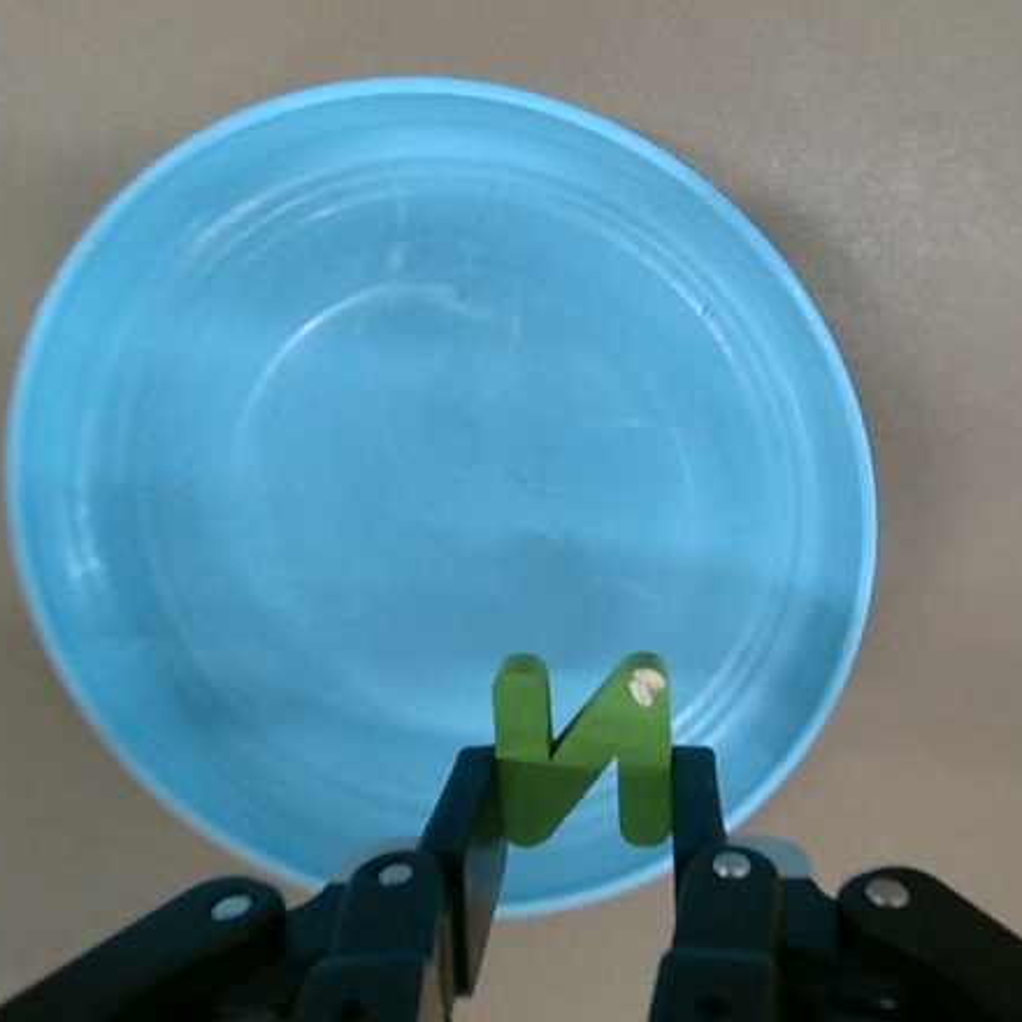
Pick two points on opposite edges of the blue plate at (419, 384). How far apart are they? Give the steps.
Real size ≈ 19.4 cm
Edges: (12, 530), (855, 407)
Size in pixels = sqrt((855 - 12)^2 + (530 - 407)^2) = 852 px
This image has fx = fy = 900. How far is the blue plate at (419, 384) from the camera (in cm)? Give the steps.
Depth = focal length * real size / size in pixels = 900 * 19.4 / 852 = 20.5 cm
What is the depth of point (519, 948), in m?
0.258
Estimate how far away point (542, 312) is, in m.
0.208
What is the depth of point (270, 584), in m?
0.228
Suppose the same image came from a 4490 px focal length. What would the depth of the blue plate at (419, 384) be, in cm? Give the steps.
Depth = focal length * real size / size in pixels = 4490 * 19.4 / 852 = 102.2 cm
